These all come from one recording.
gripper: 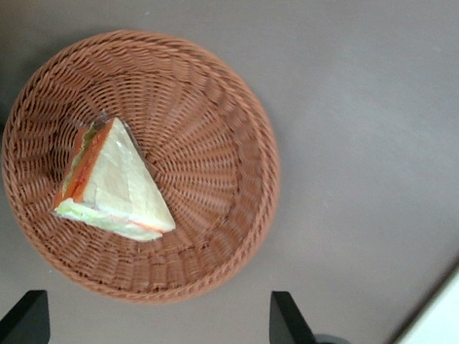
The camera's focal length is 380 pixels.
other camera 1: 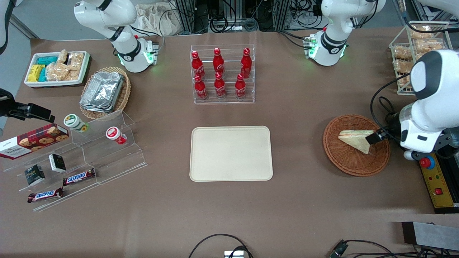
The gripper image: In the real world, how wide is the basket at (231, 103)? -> 0.292 metres
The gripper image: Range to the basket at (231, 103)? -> 0.381 metres
